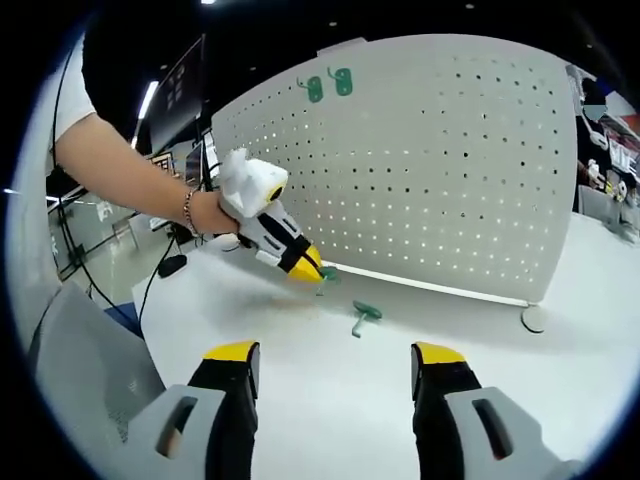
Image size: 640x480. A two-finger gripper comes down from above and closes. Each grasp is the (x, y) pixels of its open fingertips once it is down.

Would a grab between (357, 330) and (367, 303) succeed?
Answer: Yes

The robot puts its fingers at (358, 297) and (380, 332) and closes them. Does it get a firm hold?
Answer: Yes

